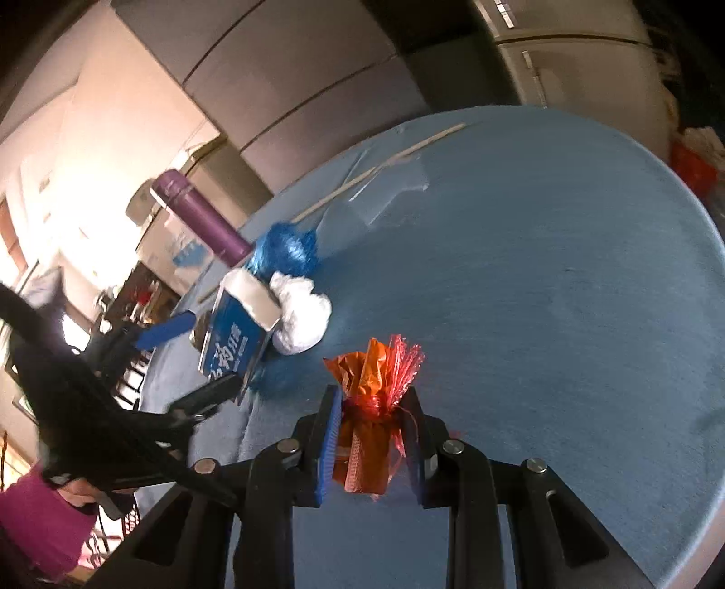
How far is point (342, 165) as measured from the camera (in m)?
0.509

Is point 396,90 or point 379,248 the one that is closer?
point 379,248

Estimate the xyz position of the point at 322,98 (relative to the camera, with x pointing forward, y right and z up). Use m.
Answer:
(0.552, -0.116, 0.584)

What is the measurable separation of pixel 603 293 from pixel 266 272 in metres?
0.276

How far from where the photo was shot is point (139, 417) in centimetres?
11.6

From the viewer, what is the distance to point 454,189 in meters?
0.260

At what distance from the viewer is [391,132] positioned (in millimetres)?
518

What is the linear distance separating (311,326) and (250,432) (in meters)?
0.103

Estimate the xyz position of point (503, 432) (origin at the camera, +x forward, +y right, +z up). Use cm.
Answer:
(11.8, 6.7, -5.5)

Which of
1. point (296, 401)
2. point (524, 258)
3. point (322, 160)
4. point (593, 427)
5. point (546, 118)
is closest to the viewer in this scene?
point (593, 427)

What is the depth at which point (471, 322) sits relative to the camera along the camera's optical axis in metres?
0.164

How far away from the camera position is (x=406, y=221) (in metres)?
0.263

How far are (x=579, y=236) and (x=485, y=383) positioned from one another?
13.3 centimetres

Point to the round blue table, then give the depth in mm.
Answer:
[544, 272], 155 mm

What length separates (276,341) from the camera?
0.705 ft

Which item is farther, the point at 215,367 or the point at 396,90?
the point at 396,90

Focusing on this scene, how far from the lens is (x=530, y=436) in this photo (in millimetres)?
109

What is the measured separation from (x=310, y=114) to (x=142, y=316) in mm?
3301
